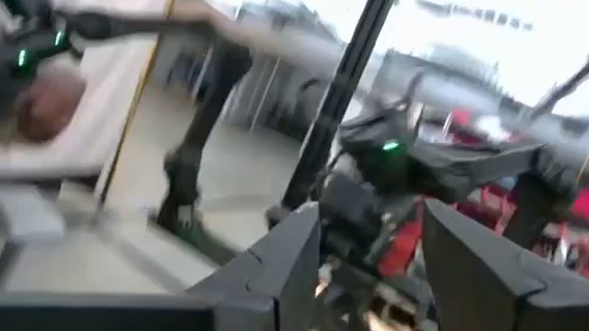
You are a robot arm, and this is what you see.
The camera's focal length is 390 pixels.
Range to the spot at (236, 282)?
0.2 ft

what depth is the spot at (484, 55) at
11.7 ft

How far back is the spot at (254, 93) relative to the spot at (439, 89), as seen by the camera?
3.2 ft

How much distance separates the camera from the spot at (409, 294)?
1.1 ft

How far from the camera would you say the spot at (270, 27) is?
14.8 ft

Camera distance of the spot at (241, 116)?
15.9 ft

